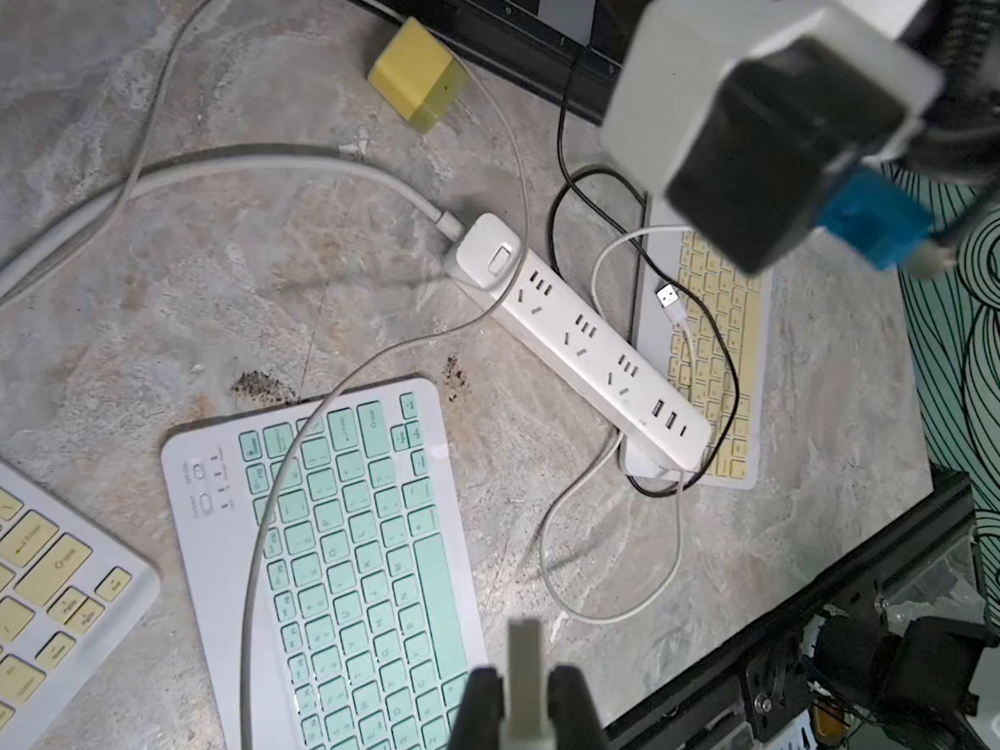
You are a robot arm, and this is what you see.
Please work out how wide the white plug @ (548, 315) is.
4.6 centimeters
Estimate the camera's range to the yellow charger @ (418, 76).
32.8 centimeters
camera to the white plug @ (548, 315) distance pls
36.2 centimeters
